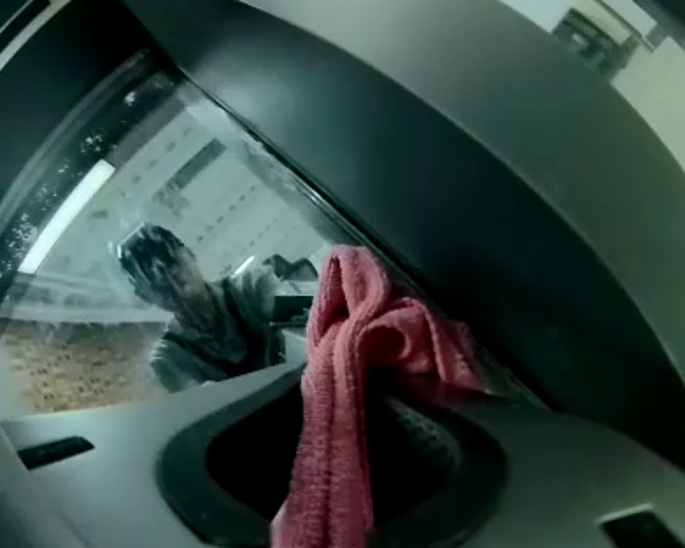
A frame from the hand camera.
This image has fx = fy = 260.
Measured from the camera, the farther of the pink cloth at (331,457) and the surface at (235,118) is the surface at (235,118).
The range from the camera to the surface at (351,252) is 0.110 meters.
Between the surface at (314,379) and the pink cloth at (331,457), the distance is 0.027 meters.
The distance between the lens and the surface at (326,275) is 0.109 meters.
